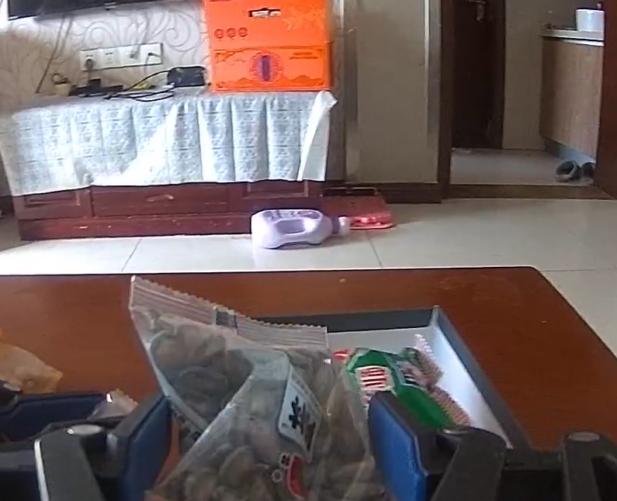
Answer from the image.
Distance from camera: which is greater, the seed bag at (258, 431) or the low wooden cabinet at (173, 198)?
low wooden cabinet
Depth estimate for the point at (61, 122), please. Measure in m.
1.912
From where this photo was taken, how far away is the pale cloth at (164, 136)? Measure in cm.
194.3
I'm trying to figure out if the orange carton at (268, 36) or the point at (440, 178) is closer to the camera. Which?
orange carton at (268, 36)
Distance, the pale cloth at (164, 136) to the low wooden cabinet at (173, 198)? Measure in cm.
23.2
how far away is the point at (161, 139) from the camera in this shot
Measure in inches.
76.6
